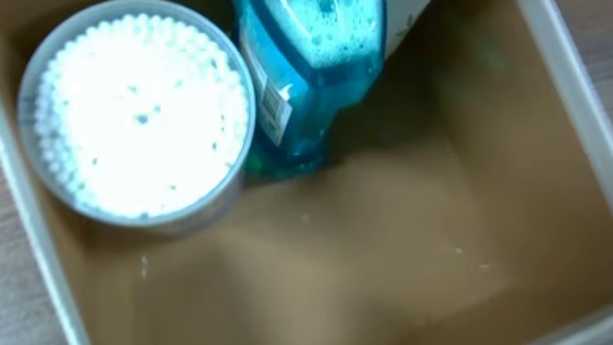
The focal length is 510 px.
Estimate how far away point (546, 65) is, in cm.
17.8
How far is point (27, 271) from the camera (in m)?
0.248
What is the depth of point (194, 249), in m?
0.254
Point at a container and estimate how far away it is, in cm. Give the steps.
Position in the image: (166, 221)
Edges: (113, 224), (158, 0)
Size in the image = sqrt((158 - 113)^2 + (224 - 0)^2) = 228 px
Actual size: about 8.1 cm
Distance from the camera = focal length * actual size / size in the image = 510 * 8.1 / 228 = 18.1 cm
